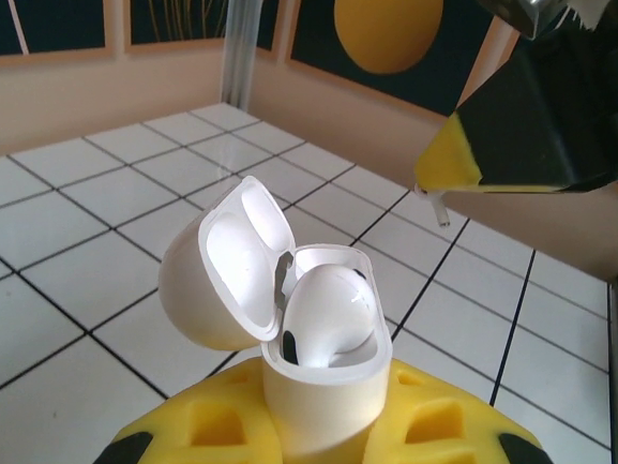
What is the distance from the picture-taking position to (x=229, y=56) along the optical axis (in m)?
0.792

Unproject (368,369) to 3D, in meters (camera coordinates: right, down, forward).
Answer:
(0.009, 0.021, 0.063)

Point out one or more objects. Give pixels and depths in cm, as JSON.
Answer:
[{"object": "case", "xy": [327, 386], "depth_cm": 6.0}]

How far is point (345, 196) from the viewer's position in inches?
24.25

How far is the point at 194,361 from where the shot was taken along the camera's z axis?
0.338m

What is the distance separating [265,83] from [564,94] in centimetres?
70.7

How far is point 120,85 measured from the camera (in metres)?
0.626

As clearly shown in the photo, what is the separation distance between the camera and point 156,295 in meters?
0.386

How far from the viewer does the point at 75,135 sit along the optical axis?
1.961ft

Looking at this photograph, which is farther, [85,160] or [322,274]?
[85,160]

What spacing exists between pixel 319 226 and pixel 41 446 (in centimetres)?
35.7

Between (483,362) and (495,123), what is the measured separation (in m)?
0.296

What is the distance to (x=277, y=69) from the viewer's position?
787 mm

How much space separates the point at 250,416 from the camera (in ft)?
0.217

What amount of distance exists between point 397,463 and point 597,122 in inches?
6.57

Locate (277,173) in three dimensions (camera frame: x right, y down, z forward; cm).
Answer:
(-4.6, -8.7, 62.6)

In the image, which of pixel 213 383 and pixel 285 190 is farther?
pixel 285 190

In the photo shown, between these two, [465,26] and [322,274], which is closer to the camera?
[322,274]
